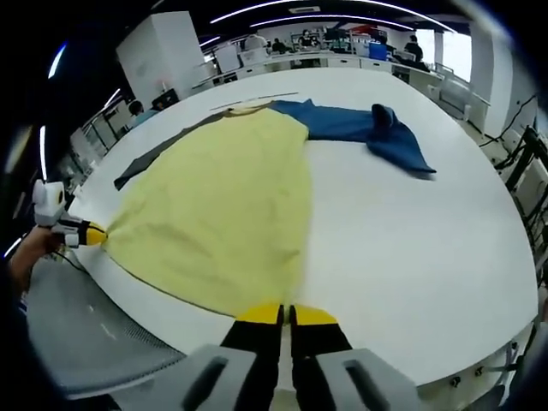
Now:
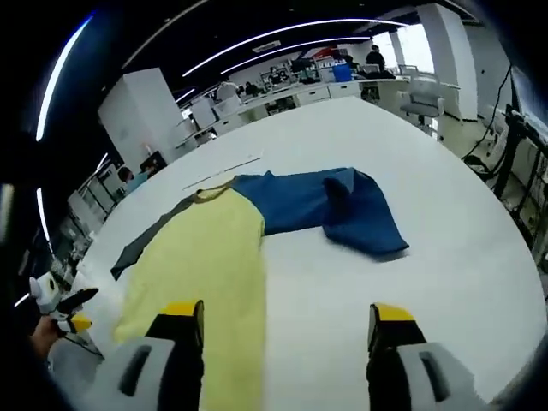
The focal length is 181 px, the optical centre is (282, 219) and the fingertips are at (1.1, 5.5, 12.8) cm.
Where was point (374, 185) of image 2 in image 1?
[407, 129]
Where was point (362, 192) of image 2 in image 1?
[398, 130]
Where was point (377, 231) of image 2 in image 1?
[411, 156]
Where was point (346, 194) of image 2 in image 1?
[388, 123]
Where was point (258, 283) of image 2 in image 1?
[302, 173]
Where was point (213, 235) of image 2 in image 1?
[250, 136]
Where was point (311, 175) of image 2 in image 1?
[351, 111]
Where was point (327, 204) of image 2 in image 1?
[371, 126]
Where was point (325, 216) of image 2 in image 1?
[369, 135]
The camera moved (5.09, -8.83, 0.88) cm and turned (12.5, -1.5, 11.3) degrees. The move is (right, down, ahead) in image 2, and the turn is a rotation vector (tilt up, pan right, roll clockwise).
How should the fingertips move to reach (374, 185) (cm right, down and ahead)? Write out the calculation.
Same point in image 1: (407, 129)
Lens distortion: too large to triangulate
Depth ≈ 23.8 cm
Right of the camera ≈ 13.5 cm
Down from the camera ≈ -5.1 cm
Offset = (right, down, depth) - fingertips = (13.5, -5.1, 23.8) - (1.1, 5.5, 12.8) = (12.4, -10.6, 11.0) cm
Between the fingers? no
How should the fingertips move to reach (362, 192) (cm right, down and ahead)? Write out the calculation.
Same point in image 1: (398, 130)
Lens distortion: too large to triangulate
Depth ≈ 23.6 cm
Right of the camera ≈ 11.3 cm
Down from the camera ≈ -3.9 cm
Offset = (right, down, depth) - fingertips = (11.3, -3.9, 23.6) - (1.1, 5.5, 12.8) = (10.2, -9.4, 10.8) cm
Between the fingers? no
